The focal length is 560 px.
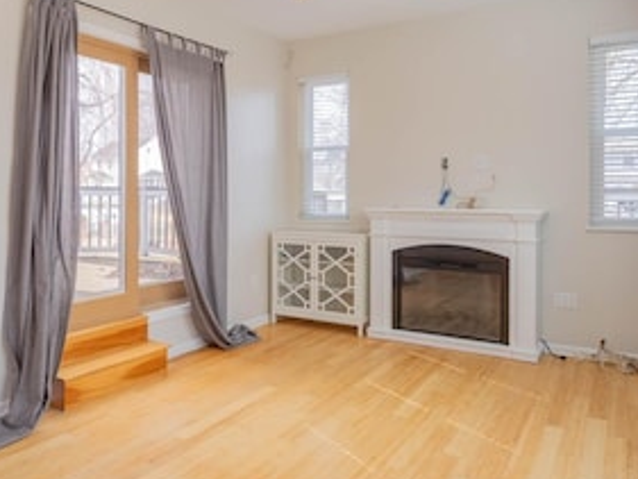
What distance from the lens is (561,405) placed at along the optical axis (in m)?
3.52

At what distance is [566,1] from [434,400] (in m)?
3.09

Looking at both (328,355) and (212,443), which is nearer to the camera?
(212,443)

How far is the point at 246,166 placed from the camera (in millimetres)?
4889

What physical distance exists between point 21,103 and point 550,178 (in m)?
3.77

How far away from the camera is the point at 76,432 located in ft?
9.23

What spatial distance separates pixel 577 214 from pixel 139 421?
3431 mm

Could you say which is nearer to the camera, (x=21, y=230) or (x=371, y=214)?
(x=21, y=230)

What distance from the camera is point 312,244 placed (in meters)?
5.07

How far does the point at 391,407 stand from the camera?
3374mm

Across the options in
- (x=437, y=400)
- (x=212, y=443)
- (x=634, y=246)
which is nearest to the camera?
(x=212, y=443)

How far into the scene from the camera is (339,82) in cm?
527

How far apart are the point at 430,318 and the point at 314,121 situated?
6.97 ft

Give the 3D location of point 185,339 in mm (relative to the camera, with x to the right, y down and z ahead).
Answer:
(-1072, 761, 4316)

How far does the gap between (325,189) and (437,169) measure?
1.07m

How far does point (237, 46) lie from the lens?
15.3 ft

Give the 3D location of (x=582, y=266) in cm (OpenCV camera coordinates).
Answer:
(189, 17, 449)

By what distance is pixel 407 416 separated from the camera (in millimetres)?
3254

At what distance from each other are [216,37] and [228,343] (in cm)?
248

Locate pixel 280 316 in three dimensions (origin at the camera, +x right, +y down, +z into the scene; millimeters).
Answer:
(-410, 705, 5353)

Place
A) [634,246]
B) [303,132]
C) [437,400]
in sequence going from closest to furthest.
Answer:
1. [437,400]
2. [634,246]
3. [303,132]

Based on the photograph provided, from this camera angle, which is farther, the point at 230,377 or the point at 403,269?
the point at 403,269

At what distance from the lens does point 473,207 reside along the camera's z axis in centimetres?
474
